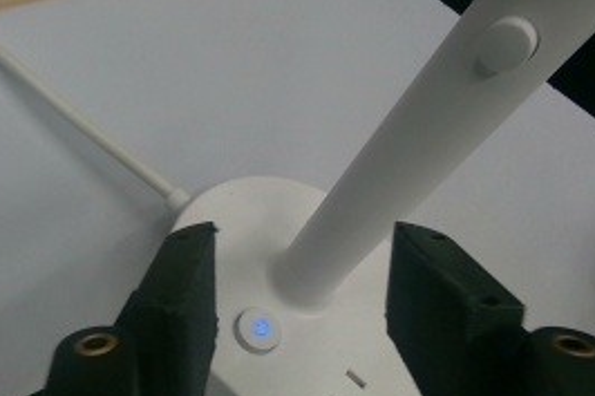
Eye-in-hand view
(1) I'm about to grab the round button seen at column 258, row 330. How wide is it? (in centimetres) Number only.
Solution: 1.5
